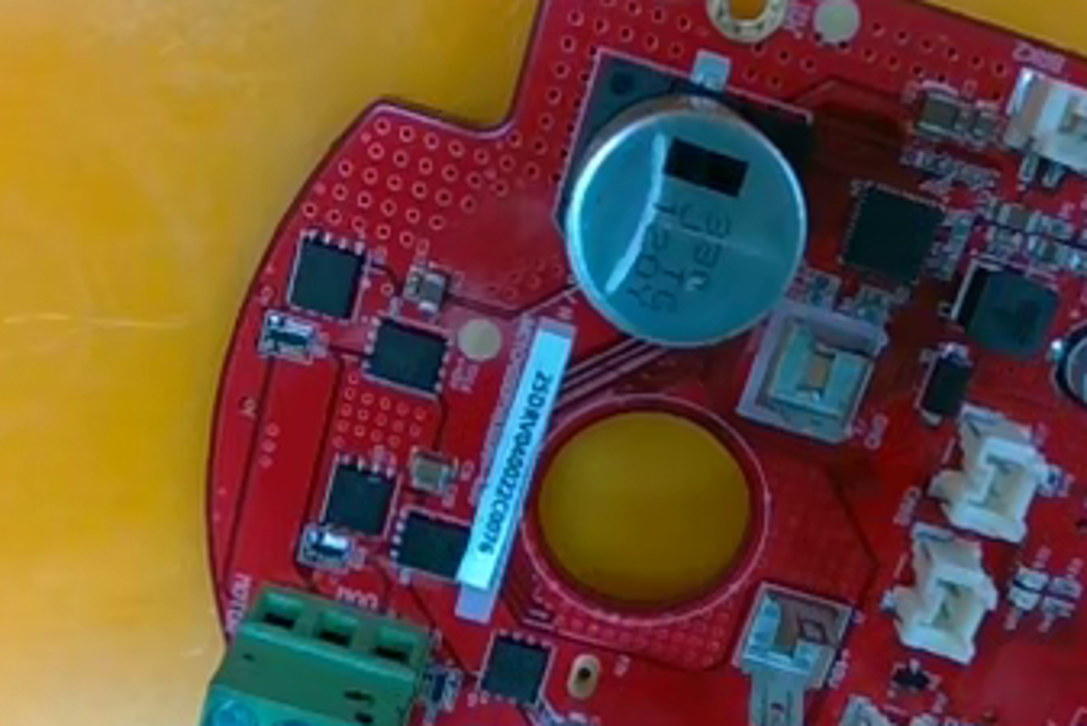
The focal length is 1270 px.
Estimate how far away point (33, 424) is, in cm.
10.6
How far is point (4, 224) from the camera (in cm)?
10.0
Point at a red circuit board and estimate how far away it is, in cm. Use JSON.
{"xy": [678, 698], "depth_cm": 11.5}
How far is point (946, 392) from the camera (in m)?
0.10
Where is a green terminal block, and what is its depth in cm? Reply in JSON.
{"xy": [308, 685], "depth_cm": 10.2}
